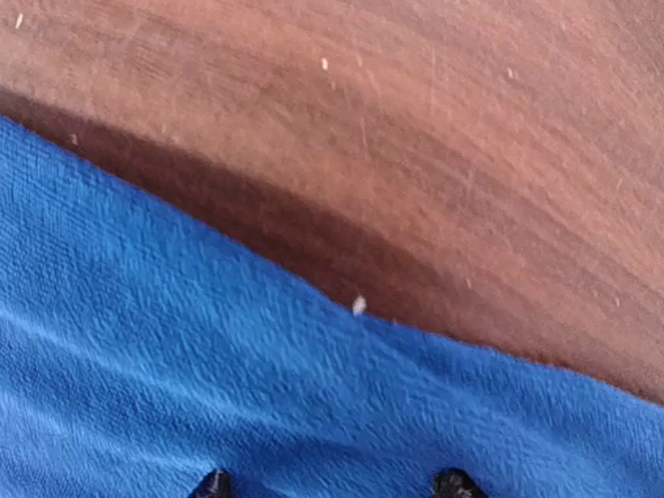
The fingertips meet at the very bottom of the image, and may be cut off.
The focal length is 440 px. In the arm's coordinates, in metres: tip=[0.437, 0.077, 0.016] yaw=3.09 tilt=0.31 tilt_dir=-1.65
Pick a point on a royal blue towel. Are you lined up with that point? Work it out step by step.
Royal blue towel: at (103, 353)
Going straight down, the gripper lands at: (336, 493)
Error right in the picture ~ -0.048 m
Error up in the picture ~ 0.036 m
Picture right, in the arm's axes = (cos(yaw), sin(yaw)) = (cos(3.09), sin(3.09)) = (-0.999, 0.052)
Picture up, in the arm's axes = (-sin(yaw), cos(yaw)) = (-0.052, -0.999)
Move = error right * picture right + error up * picture up = -0.048 * (-0.999, 0.052) + 0.036 * (-0.052, -0.999) = (0.046, -0.038) m
New position = tip + move = (0.437, 0.077) + (0.046, -0.038) = (0.483, 0.039) m
Length of the move = sqrt(0.046**2 + (-0.038)**2) = 0.060 m
Lined up (within 0.02 m)? 0.060 >= 0.02, so no
